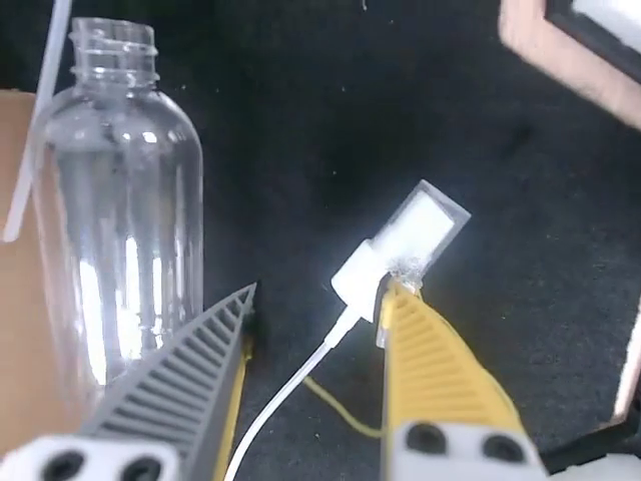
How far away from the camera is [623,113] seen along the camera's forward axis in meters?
0.151

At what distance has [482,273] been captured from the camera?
16.9 cm

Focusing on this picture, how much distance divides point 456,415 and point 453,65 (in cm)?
11.3

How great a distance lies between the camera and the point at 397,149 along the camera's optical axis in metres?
0.162

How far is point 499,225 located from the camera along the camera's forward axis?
6.47 inches

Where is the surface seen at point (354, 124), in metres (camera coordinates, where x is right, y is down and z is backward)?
(0.012, -0.040, -0.158)

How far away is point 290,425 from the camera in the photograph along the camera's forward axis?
202 mm

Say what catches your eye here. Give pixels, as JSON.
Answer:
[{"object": "clear uncapped bottle", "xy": [119, 230]}]

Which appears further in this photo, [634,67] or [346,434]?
[346,434]

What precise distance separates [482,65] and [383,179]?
0.162ft

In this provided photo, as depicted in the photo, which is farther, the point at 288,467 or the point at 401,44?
the point at 288,467

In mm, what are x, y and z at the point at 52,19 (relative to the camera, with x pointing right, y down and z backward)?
(-101, -83, -170)

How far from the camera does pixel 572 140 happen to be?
15.6 cm

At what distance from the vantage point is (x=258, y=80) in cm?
16.2

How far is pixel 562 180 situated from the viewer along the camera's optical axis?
6.21 inches

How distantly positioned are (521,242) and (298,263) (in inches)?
3.24
